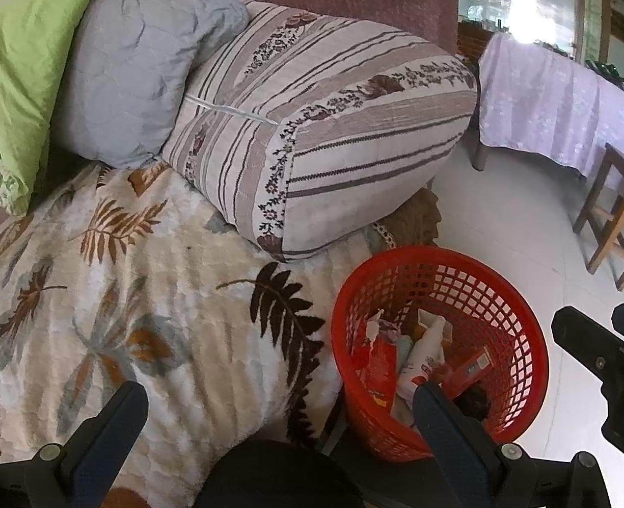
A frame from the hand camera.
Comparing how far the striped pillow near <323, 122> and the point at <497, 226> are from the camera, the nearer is the striped pillow near <323, 122>.
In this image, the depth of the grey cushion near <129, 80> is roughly 0.41 metres.
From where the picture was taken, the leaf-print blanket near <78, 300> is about 0.26 metres away.
